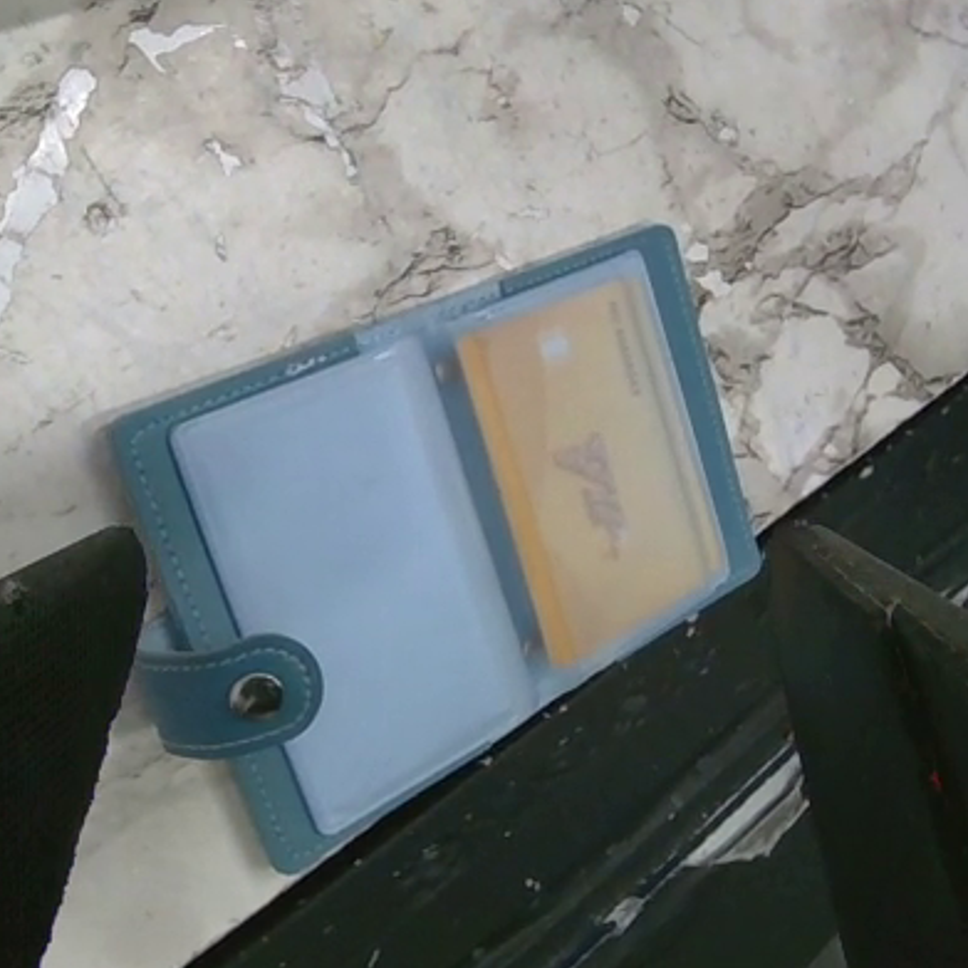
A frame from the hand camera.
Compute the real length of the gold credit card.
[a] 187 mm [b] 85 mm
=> b
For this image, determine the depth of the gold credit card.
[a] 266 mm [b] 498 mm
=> a
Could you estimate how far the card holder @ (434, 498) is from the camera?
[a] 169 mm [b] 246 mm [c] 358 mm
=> b
